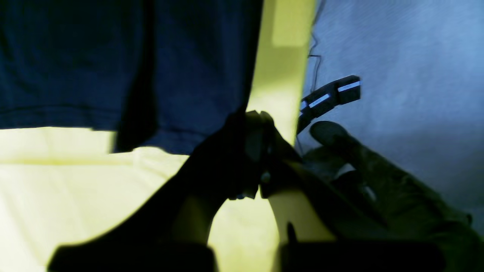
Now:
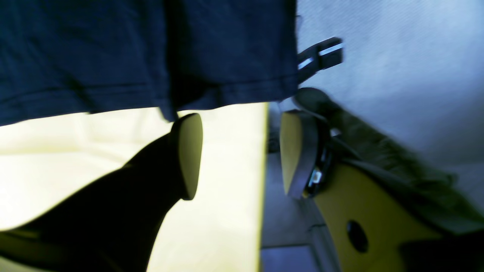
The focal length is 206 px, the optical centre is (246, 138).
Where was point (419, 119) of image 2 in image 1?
[441, 158]
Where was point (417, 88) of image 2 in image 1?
[438, 126]
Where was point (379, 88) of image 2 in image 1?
[398, 124]
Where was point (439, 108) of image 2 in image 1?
[463, 147]
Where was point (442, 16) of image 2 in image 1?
[460, 59]
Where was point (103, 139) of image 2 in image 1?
[153, 156]
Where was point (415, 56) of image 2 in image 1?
[434, 95]
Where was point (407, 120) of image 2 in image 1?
[429, 158]
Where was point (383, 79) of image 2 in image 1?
[402, 116]
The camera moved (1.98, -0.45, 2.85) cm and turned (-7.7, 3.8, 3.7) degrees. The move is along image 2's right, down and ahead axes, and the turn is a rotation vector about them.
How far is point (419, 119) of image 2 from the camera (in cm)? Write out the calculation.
In image 1: (441, 158)
Lens distortion: small
Without the rotation = (441, 158) rotated by (7.7, -3.8, -3.7) degrees = (417, 118)
Shift in x = 417 − 419 = -2 px, too small to triangulate
Depth by eye ≈ 106.1 cm
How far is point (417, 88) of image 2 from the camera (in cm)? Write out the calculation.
In image 1: (438, 126)
Lens distortion: small
Without the rotation = (438, 126) rotated by (7.7, -3.8, -3.7) degrees = (415, 88)
Shift in x = 415 − 417 = -2 px, too small to triangulate
Depth by eye ≈ 96.0 cm
